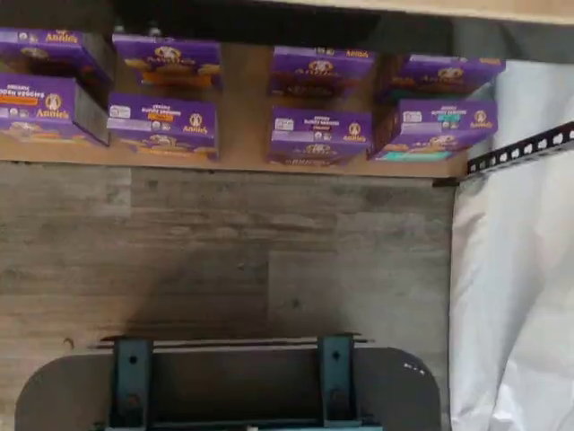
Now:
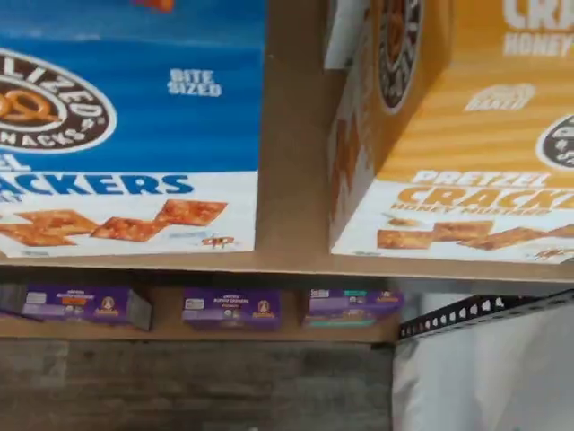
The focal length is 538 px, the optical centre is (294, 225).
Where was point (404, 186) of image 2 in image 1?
out of view
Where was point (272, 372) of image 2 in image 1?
[334, 206]
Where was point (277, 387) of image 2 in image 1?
[339, 220]
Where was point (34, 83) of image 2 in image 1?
out of view
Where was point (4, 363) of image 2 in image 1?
[65, 190]
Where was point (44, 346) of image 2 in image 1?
[105, 174]
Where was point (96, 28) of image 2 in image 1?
out of view
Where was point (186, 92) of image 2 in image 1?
out of view
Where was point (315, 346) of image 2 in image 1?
[377, 182]
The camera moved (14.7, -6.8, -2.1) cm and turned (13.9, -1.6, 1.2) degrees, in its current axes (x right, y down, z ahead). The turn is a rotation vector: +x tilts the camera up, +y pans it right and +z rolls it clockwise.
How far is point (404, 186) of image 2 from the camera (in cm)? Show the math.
Match in image 1: out of view, so can't triangulate
Estimated depth: about 20.5 cm
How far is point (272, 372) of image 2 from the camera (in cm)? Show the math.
Match in image 1: (334, 206)
Lens distortion: small
With the camera's turn undone = (334, 206) rotated by (-13.9, 1.6, -1.2) degrees = (351, 337)
Shift in x = 351 - 272 = 79 px
Pixels from centre = 351 - 294 = 57 px
Depth = (focal length * move right - pixels from centre * move ahead) / shift = (538 * 14.7 - 57 * (-2.1)) / 79 = (7908.6 - (-119.7)) / 79 = 8028.3 / 79 = 101.6 cm
